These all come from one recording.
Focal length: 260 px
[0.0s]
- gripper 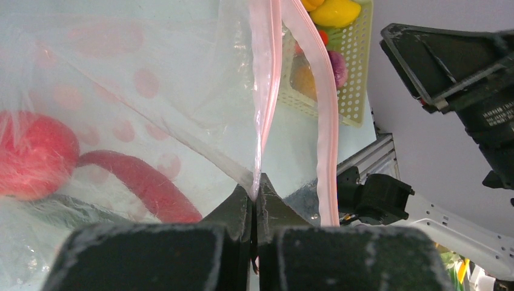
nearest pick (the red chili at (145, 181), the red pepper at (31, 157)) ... the red pepper
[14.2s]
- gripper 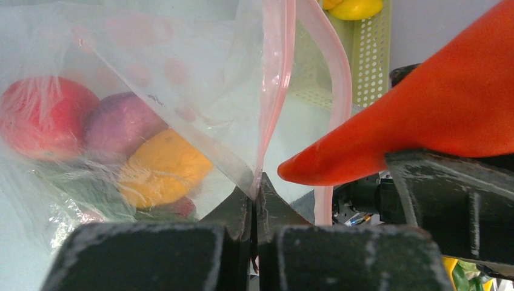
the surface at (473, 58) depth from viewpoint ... 3.0 inches
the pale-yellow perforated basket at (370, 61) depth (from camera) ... 21.9 inches
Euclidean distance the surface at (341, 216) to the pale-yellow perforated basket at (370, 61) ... 13.2 inches
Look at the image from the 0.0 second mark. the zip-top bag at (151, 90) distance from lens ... 13.4 inches
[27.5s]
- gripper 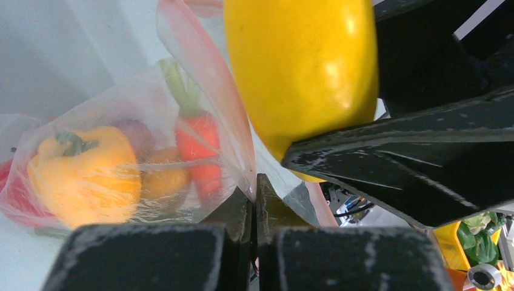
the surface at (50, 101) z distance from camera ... 11.5 inches
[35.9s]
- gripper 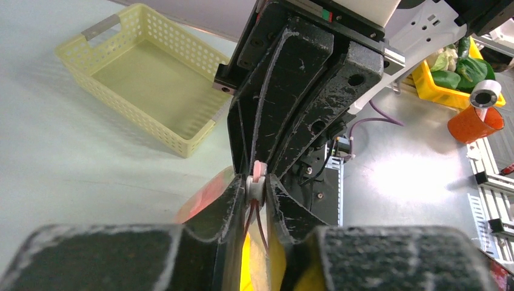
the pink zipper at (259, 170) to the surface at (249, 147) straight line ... 0.9 inches
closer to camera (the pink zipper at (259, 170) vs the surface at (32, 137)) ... the pink zipper at (259, 170)
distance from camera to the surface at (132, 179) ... 17.8 inches
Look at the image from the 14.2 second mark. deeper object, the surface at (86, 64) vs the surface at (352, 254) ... the surface at (86, 64)
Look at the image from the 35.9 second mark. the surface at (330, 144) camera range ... 22.6 inches
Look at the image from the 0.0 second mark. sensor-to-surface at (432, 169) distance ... 27.3 inches
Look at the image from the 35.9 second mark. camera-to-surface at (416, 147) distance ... 26.0 inches
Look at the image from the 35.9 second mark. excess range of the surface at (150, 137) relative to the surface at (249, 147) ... 13.1 inches
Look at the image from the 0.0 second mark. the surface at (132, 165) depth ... 12.7 inches
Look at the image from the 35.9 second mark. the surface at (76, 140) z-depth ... 18.1 inches
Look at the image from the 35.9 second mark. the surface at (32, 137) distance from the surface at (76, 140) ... 2.6 inches
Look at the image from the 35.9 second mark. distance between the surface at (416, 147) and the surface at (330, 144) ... 10.3 inches
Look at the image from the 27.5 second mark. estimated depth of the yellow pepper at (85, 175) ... 10.6 inches
